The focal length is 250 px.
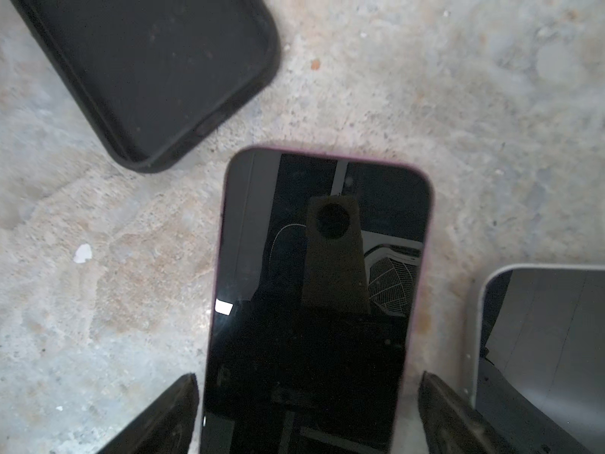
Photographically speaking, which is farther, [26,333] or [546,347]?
[26,333]

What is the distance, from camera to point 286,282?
89 millimetres

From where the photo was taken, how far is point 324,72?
9.7 cm

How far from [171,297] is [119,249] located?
0.095ft

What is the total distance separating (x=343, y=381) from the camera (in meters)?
0.087

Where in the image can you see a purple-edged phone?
[318,294]

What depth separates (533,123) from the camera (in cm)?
8.9

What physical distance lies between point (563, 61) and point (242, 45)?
4.34 inches

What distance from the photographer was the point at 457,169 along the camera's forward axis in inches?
3.61

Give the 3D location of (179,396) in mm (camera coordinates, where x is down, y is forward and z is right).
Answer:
(50, 78, -39)

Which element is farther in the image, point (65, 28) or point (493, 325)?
point (65, 28)

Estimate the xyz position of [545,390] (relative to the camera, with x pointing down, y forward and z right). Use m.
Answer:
(0.051, 0.081, 0.082)

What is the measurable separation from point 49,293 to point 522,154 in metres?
0.193

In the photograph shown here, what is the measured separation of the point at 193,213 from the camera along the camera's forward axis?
10.2 centimetres

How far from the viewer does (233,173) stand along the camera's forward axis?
9.0 cm

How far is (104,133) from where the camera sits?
0.102 meters

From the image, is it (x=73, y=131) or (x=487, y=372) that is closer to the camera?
(x=487, y=372)

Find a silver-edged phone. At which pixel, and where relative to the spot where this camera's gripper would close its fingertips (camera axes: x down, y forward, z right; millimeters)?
[581, 345], offset (-21, -11, 91)

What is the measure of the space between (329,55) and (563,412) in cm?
14.0
